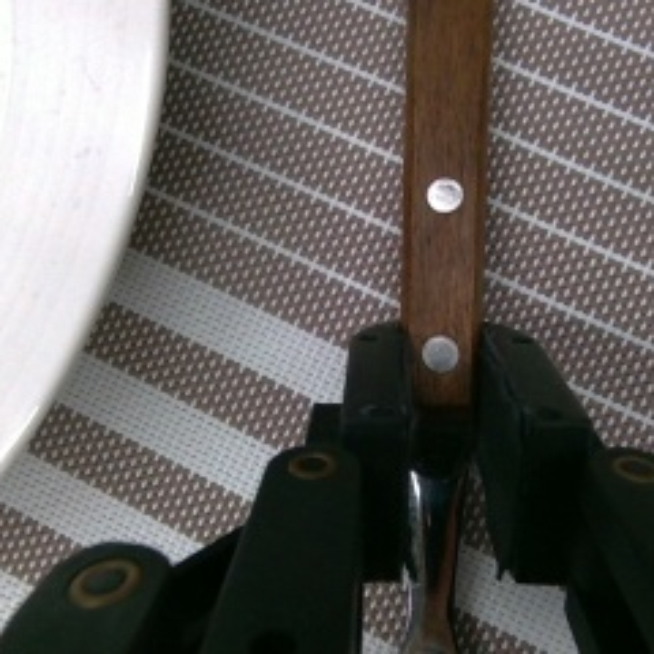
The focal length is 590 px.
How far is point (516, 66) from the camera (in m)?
0.117
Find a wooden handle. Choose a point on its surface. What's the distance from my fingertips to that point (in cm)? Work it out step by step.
Where the fingertips would meet: pixel (427, 361), depth ~ 11.2 cm
Wooden handle: pixel (464, 80), depth ~ 8.4 cm
Ahead = object depth - fingertip depth = 8.4 - 11.2 = -2.8 cm
Right of the fingertips ~ 0.3 cm
Down from the fingertips ~ -4.2 cm
Straight-line distance = sqrt(ahead**2 + right**2 + down**2) = sqrt((-2.8)**2 + 0.3**2 + (-4.2)**2) = 5.1 cm
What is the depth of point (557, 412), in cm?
7.0
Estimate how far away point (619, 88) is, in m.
0.115
